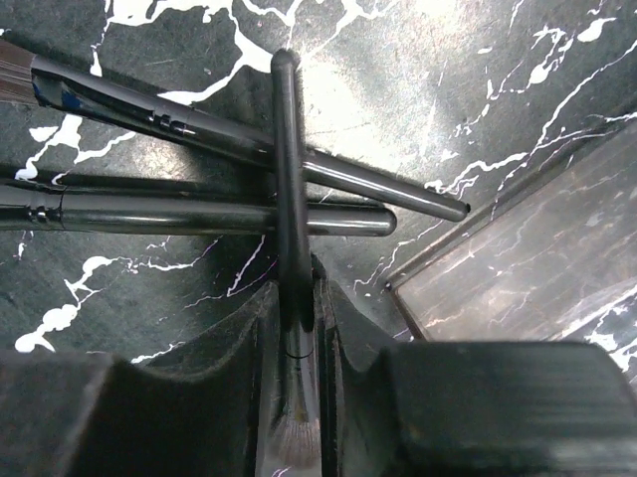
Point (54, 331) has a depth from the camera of 14.3 centimeters.
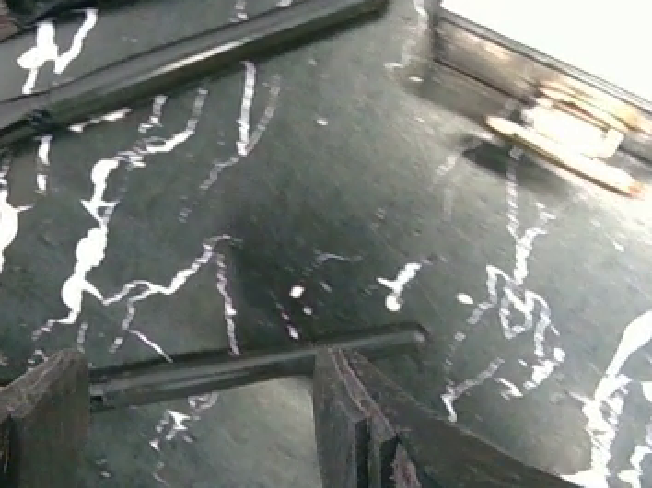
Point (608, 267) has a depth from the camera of 21.5 centimeters.
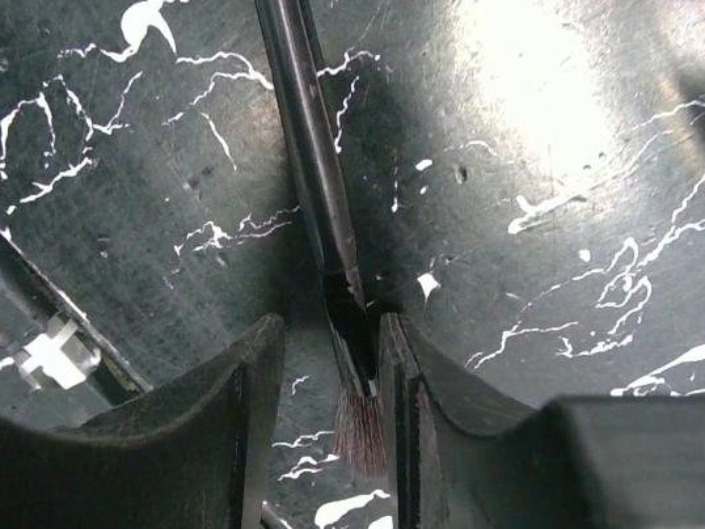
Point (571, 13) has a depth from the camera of 11.3 centimeters.
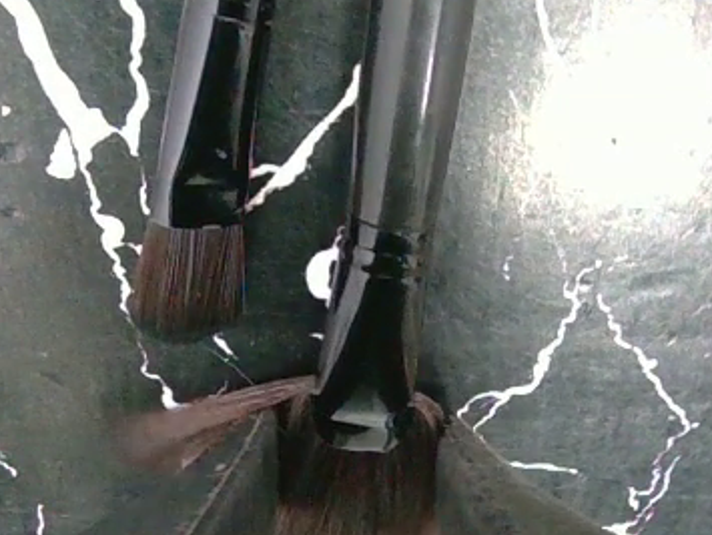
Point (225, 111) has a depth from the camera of 11.7 centimeters.
